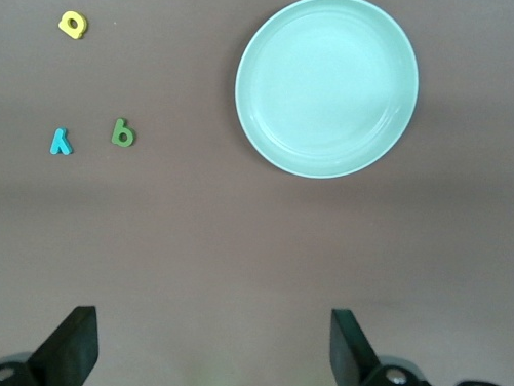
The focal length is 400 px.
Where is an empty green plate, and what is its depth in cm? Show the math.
Location: (326, 86)
Opposite edges: (235, 86), (419, 86)
Apparent size = 419 - 235 = 184 px
Physical size ≈ 20.0 cm
Distance from the camera = focal length × physical size / apparent size = 400 × 20.0 / 184 = 43.5 cm
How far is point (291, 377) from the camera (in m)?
0.615
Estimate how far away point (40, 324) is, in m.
0.592
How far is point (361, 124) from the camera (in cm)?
46.5
